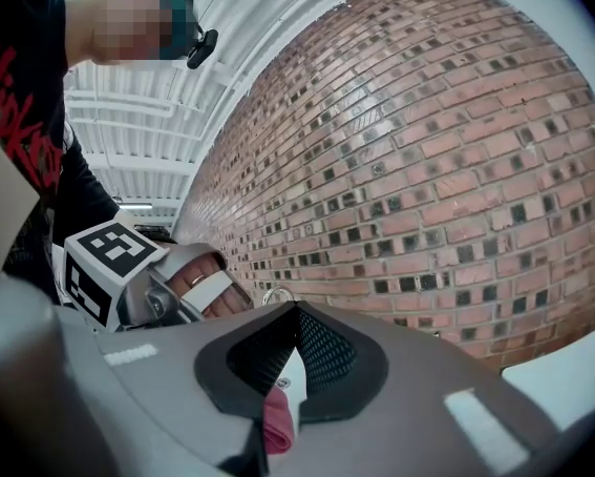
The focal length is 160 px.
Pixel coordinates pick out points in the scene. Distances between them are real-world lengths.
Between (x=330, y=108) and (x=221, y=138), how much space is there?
3.900 ft

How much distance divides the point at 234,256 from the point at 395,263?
1032 mm

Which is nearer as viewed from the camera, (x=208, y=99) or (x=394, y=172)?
(x=394, y=172)

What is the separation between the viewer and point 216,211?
4.394 ft

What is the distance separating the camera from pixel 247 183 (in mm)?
946

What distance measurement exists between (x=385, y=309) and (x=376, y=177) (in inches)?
16.64

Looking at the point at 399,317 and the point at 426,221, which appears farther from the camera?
the point at 399,317

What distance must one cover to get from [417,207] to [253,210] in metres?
0.807

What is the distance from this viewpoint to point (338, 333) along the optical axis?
0.245 ft

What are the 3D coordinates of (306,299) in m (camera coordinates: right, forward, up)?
(0.041, 0.683, -0.271)

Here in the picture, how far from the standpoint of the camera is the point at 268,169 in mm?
791

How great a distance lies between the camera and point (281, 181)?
72.8 cm

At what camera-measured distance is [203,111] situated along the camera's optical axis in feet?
3.740

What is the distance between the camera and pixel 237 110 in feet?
3.354

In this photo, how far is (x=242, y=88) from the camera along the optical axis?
0.937 m

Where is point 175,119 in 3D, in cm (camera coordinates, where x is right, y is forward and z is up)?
(-140.4, 125.4, 132.3)

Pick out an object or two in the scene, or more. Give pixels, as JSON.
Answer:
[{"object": "red cloth", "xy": [277, 421]}]

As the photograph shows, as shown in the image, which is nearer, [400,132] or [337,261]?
[400,132]
